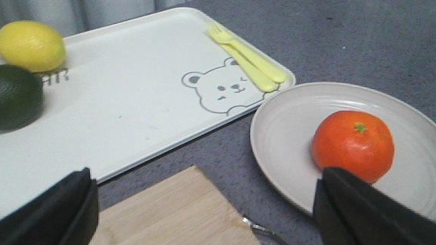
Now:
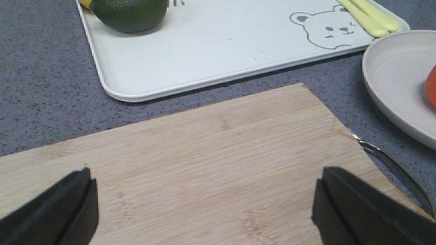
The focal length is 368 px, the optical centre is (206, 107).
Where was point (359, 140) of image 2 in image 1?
[253, 227]
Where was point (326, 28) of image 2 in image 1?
[218, 87]
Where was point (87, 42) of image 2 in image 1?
out of view
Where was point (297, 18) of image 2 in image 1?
[189, 79]
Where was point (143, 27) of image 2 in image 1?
[18, 121]
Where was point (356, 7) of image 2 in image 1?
[246, 60]
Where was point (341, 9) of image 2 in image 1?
[232, 62]
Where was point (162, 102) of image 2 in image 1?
hidden
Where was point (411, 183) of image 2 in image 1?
out of view
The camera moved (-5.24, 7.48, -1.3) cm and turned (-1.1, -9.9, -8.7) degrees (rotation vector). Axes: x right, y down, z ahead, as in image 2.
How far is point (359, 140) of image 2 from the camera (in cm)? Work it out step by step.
Match in image 1: (253, 227)
Lens distortion: small
With the camera's turn undone = (253, 227) rotated by (1.1, 9.9, 8.7) degrees = (300, 234)
Disparity in y = 234 - 140 = 94 px
Pixels from centre = 234 - 107 = 127 px
Depth = (focal length × move down - pixels from centre × move ahead) / disparity = (368 × 7.48 - 127 × (-1.3)) / 94 = (2752.64 - (-165.1)) / 94 = 2917.74 / 94 = 31.0 cm
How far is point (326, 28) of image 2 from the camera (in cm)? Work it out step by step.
Match in image 1: (218, 87)
Lens distortion: small
With the camera's turn undone = (218, 87) rotated by (1.1, 9.9, 8.7) degrees = (286, 86)
Disparity in y = 86 - 28 = 58 px
Pixels from centre = 86 - 107 = -21 px
Depth = (focal length × move down - pixels from centre × move ahead) / disparity = (368 × 7.48 - (-21) × (-1.3)) / 58 = (2752.64 - 27.3) / 58 = 2725.34 / 58 = 47.0 cm
